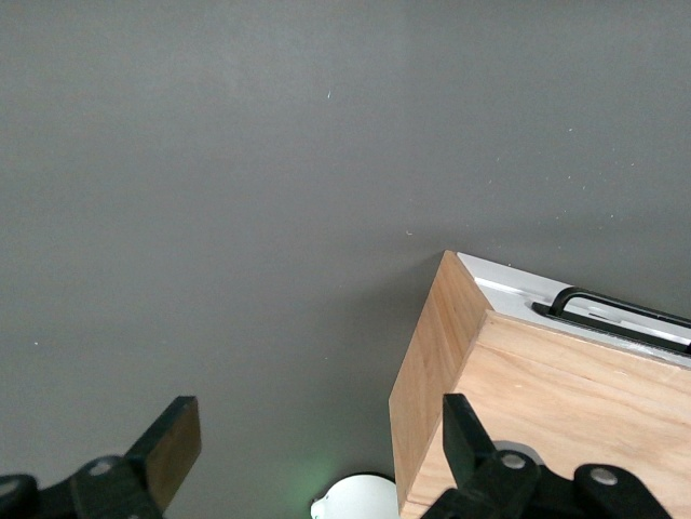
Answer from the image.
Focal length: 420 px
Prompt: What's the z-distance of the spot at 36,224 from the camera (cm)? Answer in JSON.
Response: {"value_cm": 58.5}

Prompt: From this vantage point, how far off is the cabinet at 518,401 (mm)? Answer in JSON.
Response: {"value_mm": 400}

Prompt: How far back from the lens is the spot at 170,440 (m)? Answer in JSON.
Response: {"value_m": 0.127}

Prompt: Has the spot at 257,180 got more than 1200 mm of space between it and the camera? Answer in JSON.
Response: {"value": false}

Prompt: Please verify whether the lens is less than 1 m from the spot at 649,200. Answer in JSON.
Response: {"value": true}

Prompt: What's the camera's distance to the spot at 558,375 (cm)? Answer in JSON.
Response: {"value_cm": 38.9}

